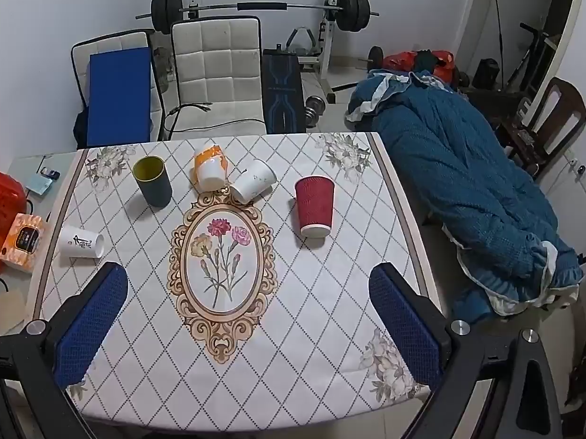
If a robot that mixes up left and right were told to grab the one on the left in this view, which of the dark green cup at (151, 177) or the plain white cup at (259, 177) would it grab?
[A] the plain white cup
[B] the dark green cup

A

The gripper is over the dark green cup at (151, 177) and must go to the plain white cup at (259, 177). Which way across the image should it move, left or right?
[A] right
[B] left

A

